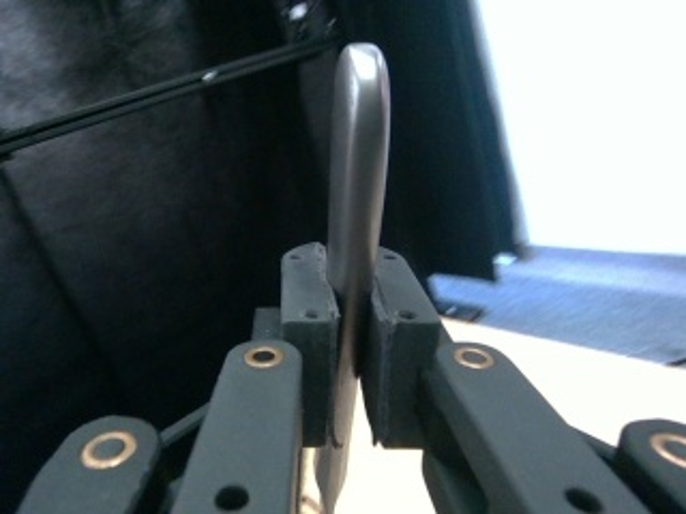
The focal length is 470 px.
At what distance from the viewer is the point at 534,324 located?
1.599m

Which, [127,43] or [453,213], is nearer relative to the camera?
[127,43]

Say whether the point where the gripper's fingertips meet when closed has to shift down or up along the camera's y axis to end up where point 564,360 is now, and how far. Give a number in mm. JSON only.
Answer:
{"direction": "down", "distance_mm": 102}

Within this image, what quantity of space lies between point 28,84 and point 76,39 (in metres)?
0.159

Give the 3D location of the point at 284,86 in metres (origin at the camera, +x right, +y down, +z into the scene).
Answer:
(-0.187, -0.533, 1.443)

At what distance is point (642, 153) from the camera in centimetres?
157.1

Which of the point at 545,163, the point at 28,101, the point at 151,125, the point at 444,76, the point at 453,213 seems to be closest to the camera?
the point at 28,101

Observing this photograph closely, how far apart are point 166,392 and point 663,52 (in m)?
1.708

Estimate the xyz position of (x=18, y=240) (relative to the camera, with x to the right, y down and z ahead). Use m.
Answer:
(-0.752, -0.037, 1.008)

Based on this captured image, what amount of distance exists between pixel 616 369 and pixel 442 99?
107.6 centimetres

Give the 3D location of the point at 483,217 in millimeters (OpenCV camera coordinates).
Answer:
(429, -123, 1488)

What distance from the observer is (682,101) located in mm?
1438

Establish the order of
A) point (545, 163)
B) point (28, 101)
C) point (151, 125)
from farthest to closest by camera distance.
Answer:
point (545, 163)
point (151, 125)
point (28, 101)

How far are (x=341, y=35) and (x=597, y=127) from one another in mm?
903

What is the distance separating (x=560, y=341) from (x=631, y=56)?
34.74 inches

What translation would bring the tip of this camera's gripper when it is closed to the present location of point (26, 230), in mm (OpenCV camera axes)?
(-737, -69, 907)

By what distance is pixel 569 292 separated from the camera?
1712 millimetres

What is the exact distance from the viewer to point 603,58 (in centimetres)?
152.2

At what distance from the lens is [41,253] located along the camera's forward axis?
1.040 m

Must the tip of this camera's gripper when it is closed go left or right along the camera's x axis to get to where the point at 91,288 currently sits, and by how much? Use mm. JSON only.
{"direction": "left", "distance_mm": 631}

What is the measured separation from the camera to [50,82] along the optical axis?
3.411 feet

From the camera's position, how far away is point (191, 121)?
1.244m

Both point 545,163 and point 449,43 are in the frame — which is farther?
point 545,163

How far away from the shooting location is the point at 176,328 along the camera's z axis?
126.1cm

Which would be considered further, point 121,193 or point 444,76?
point 444,76

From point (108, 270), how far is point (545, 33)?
1557 millimetres

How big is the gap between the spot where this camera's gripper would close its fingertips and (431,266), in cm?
160.4
